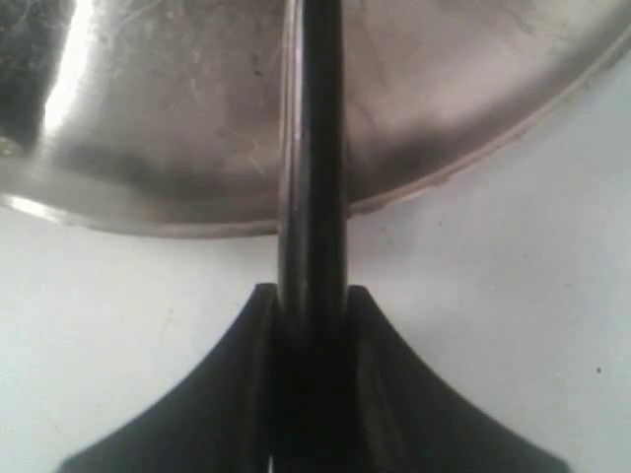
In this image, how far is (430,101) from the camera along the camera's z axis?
134 mm

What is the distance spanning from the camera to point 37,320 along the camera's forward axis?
14.0 centimetres

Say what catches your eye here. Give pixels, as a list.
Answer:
- black knife (314, 148)

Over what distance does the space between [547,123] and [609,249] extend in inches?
1.55

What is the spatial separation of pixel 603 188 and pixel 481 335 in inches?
2.08

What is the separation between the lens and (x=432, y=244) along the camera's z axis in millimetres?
138

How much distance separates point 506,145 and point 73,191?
0.391 ft

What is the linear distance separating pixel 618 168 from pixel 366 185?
0.228ft

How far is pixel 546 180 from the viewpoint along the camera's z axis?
0.446 feet

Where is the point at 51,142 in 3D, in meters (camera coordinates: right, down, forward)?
(-0.072, -0.020, 0.135)

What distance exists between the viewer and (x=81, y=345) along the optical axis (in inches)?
5.50

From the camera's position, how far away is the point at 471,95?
0.133 m

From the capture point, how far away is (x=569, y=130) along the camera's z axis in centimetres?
13.5

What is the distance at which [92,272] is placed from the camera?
13.9 cm

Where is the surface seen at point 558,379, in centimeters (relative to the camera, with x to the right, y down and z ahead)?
(7.0, 4.7, 14.0)
